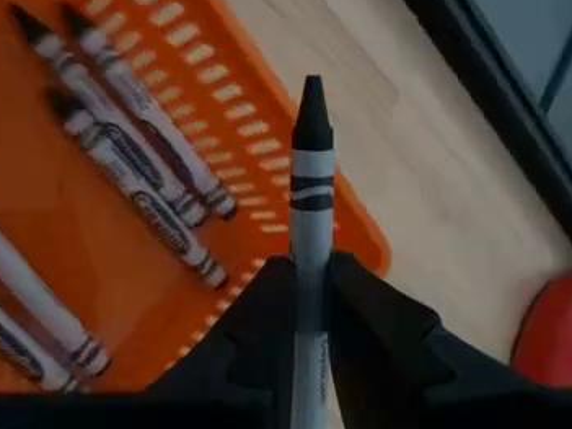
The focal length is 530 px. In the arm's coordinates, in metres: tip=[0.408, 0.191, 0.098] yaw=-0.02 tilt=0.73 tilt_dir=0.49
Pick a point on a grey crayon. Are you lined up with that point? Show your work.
Grey crayon: at (308, 263)
Going straight down, the gripper lands at: (133, 238)
Error right in the picture ≈ -0.009 m (measured in the arm's xy plane; from this camera angle, the point appears right of the landing spot)
Error up in the picture ≈ 0.006 m (measured in the arm's xy plane; from this camera angle, the point appears below the landing spot)
Picture right, in the arm's axes = (cos(yaw), sin(yaw)) = (cos(-0.02), sin(-0.02)) = (1.000, -0.020)
Picture up, in the arm's axes = (-sin(yaw), cos(yaw)) = (0.020, 1.000)
Move = error right · picture right + error up · picture up = -0.009 · (1.000, -0.020) + 0.006 · (0.020, 1.000) = (-0.009, 0.006) m
Target = tip + move = (0.408, 0.191) + (-0.009, 0.006) = (0.399, 0.197) m
Length of the move = √((-0.009)² + 0.006²) = 0.011 m
Lined up (within 0.02 m)? 0.011 < 0.02, so yes
